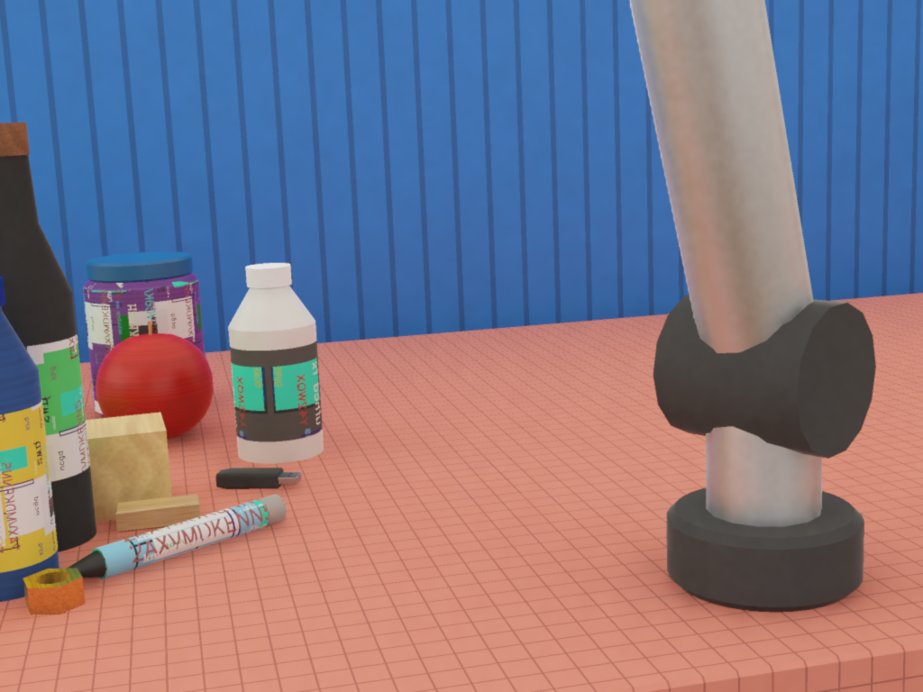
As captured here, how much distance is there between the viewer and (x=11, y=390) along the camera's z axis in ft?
1.988

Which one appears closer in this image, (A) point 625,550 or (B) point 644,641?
(B) point 644,641

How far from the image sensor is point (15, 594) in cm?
61.9

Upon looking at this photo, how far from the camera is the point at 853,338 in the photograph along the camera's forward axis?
0.566 m

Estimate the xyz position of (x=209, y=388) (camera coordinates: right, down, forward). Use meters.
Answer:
(-0.183, 0.031, 0.912)

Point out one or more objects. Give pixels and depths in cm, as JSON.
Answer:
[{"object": "nut", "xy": [54, 591], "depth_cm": 59.6}, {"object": "cube", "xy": [127, 461], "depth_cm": 73.5}]

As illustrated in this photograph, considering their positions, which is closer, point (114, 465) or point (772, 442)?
point (772, 442)

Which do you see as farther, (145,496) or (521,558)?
(145,496)

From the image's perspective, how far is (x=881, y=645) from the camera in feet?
1.727

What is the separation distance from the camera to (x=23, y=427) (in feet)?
2.012

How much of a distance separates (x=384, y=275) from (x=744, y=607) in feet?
2.781

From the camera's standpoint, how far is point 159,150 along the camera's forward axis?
1287mm

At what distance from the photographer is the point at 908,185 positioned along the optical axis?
1.495 meters

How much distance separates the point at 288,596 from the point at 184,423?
320 millimetres

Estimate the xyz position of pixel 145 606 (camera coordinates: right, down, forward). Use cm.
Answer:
(-15.2, 12.5, 60.3)

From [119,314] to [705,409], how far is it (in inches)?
21.04

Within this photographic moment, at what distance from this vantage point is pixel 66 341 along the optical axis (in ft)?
2.227

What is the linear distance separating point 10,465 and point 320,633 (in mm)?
177
